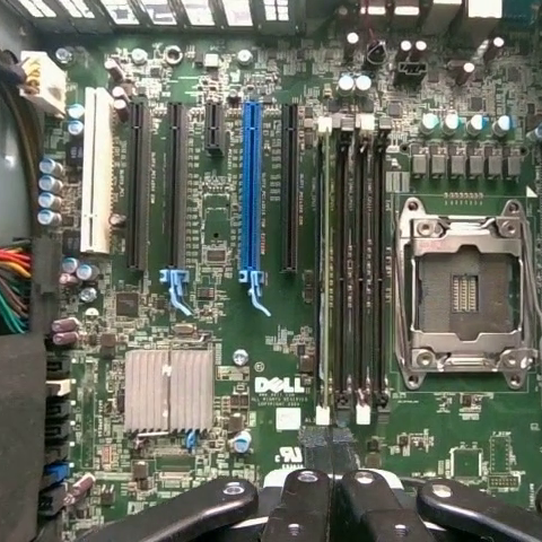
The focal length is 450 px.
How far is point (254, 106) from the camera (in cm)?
23.5
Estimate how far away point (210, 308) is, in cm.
24.0
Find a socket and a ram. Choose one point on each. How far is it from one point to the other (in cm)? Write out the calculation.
Socket: at (463, 288), depth ~ 24.0 cm
Ram: at (323, 272), depth ~ 22.8 cm
Difference across the image ~ 7.7 cm
Depth difference = 24.0 - 22.8 = 1.2 cm
Straight-line distance = sqrt(difference across the image**2 + depth difference**2) = sqrt(7.7**2 + 1.2**2) = 7.8 cm
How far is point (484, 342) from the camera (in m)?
0.24
